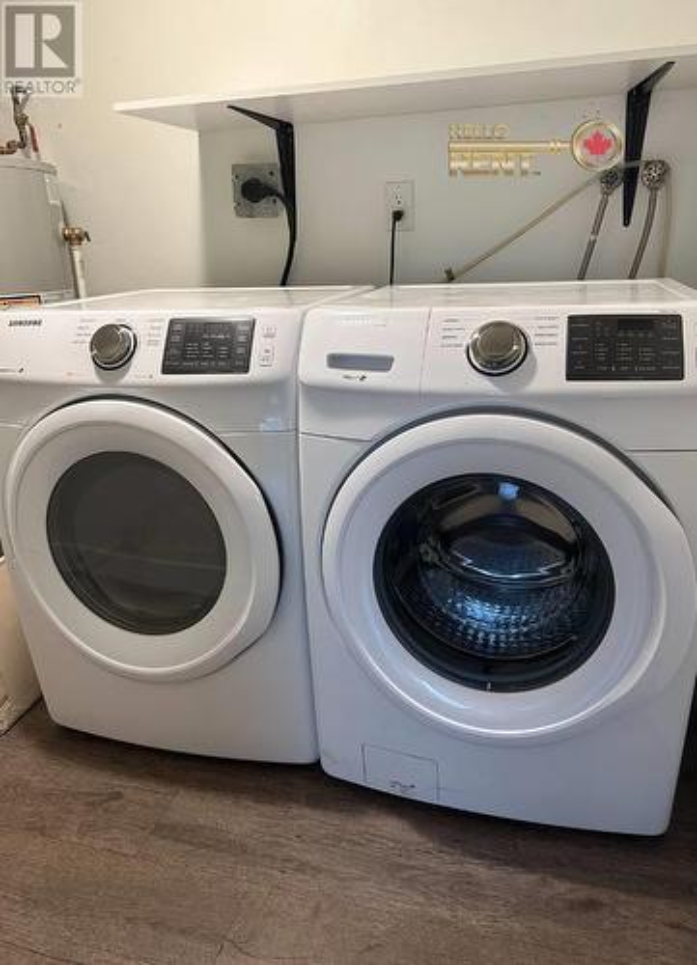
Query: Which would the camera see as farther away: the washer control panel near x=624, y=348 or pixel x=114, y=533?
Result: pixel x=114, y=533
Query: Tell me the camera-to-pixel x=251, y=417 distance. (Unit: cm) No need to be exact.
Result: ~176 cm
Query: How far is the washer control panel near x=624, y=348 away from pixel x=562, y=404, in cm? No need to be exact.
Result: ~14 cm
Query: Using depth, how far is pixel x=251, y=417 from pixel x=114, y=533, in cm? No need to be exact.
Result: ~46 cm
